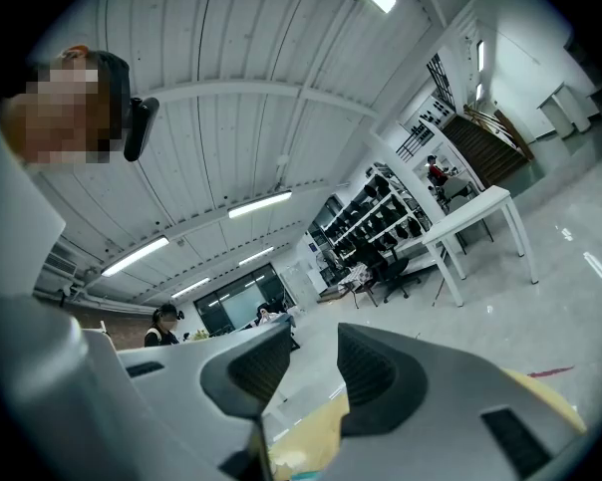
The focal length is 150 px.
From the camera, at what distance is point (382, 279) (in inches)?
81.58

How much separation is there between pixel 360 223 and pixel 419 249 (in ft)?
4.241

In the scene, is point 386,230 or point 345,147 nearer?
point 386,230

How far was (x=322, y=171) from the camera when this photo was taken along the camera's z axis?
10.821 ft

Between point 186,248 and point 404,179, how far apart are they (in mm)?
4354

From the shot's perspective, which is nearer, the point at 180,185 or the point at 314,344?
the point at 180,185

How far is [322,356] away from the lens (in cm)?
179.4

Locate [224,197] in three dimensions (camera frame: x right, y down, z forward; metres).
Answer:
(-1.283, -0.727, 2.378)

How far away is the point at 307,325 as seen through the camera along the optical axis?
3.547m

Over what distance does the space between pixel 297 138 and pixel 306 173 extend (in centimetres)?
98.1

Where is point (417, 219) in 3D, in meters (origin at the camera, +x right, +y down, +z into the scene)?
(1.678, -0.327, 1.842)

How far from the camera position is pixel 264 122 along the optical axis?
162.4 cm

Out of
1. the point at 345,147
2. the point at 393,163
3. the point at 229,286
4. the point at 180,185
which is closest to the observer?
the point at 180,185

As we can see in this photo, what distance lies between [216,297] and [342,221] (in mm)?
4164

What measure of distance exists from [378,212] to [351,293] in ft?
8.079

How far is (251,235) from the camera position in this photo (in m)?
4.088

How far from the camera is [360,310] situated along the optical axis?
2.484 meters

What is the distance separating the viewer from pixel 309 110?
1729 mm

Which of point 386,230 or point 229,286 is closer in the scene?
point 386,230

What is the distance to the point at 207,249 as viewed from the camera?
330.6 cm

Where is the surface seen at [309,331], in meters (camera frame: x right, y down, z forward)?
(0.173, 2.055, 3.078)

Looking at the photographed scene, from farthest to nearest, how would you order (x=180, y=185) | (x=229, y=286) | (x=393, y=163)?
(x=229, y=286) > (x=393, y=163) > (x=180, y=185)

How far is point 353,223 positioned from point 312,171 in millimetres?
1410
